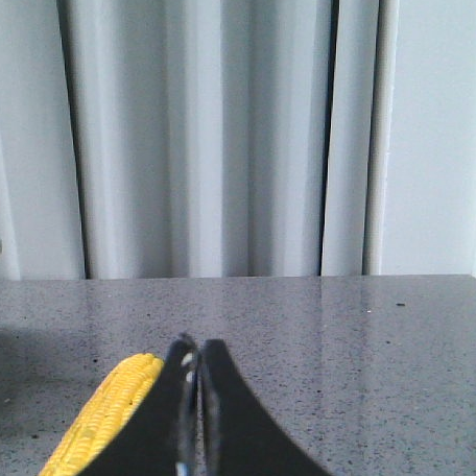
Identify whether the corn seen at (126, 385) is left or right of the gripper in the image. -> left
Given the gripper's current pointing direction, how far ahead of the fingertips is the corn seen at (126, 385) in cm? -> approx. 14.3 centimetres
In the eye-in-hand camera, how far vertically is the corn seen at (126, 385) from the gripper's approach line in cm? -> down by 11.0 centimetres
